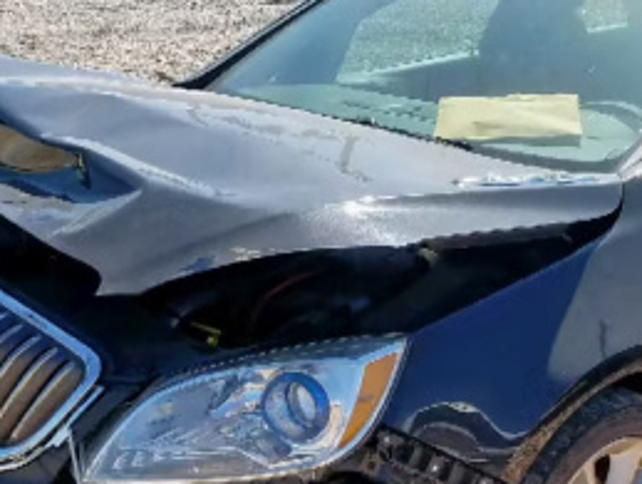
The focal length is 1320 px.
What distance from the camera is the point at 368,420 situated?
2298mm

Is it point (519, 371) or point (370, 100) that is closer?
point (519, 371)

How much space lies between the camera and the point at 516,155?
3.07m

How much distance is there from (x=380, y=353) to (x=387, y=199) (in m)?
0.33

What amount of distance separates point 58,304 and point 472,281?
78 centimetres

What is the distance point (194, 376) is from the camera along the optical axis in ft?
7.61

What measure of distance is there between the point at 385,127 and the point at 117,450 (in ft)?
4.23

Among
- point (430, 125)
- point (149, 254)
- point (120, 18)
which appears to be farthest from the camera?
point (120, 18)

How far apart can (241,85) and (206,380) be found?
64.9 inches

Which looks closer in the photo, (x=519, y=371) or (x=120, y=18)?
(x=519, y=371)

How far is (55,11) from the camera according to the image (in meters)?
16.0

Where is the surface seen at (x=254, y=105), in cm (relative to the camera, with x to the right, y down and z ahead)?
(-17, -34, 339)

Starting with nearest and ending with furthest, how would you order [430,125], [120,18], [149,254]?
1. [149,254]
2. [430,125]
3. [120,18]

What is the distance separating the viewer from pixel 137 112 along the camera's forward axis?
2997mm

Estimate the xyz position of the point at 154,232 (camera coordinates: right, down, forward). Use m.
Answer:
(-0.30, -0.02, 2.41)

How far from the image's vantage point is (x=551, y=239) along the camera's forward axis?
261cm

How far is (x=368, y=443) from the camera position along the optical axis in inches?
90.0

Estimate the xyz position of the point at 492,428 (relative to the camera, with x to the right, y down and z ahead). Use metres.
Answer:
(0.32, 0.35, 2.42)

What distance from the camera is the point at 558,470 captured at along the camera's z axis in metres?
2.55

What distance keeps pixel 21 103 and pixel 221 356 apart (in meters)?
0.99

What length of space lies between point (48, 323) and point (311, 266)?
0.49m

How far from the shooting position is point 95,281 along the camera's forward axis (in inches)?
100
